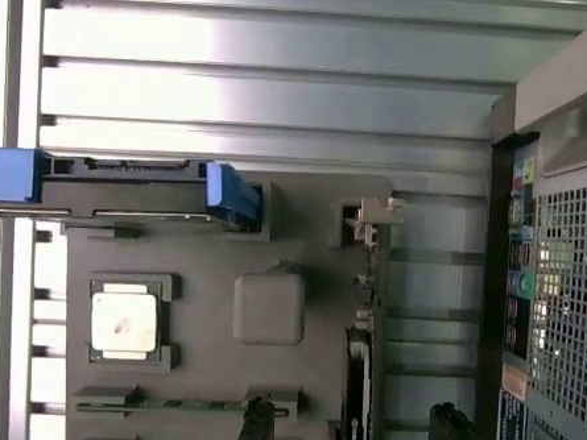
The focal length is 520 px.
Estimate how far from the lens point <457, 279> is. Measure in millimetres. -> It's 353 millimetres away.
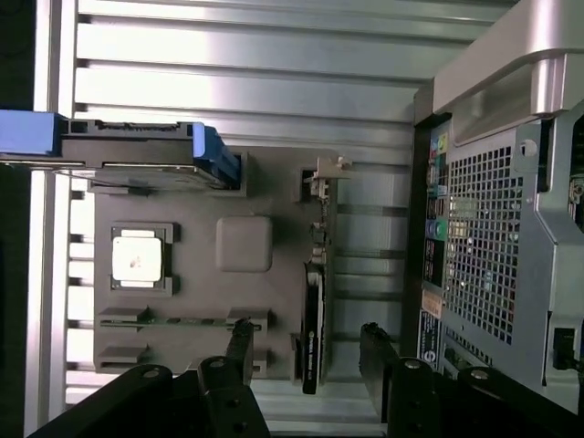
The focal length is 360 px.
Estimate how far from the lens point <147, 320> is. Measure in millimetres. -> It's 309 millimetres away.
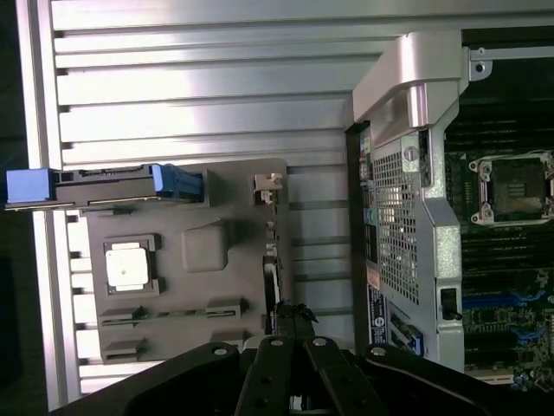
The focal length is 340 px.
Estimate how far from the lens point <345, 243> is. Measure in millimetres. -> It's 378 millimetres away.
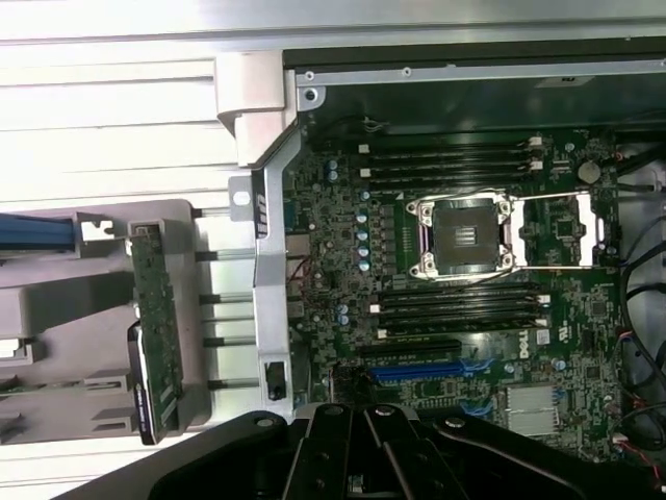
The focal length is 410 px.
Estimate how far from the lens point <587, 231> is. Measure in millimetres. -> It's 318 millimetres away.
